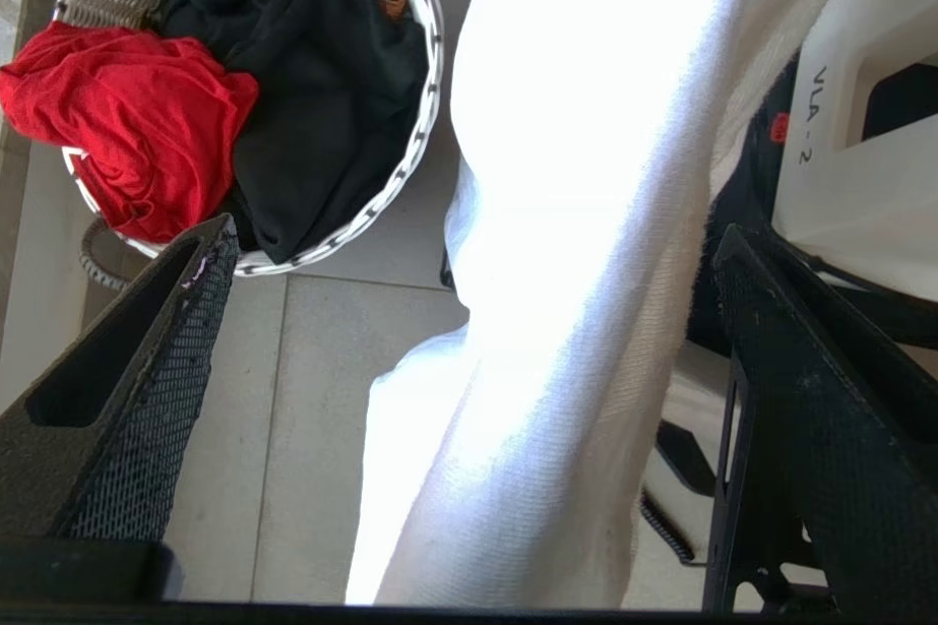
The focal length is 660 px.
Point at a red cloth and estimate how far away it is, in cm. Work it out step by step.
Location: (123, 117)
Edge pixels: (52, 21), (224, 195)
Apparent size = sqrt((224 - 52)**2 + (195 - 21)**2) = 245 px
Physical size ~ 23.1 cm
Depth = focal length * physical size / apparent size = 660 * 23.1 / 245 = 62.2 cm
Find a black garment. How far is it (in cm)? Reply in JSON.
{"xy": [318, 77], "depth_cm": 63.1}
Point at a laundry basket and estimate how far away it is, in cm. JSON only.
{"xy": [420, 99], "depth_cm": 62.4}
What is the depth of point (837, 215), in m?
0.38
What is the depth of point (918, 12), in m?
0.34
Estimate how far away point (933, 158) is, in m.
0.30
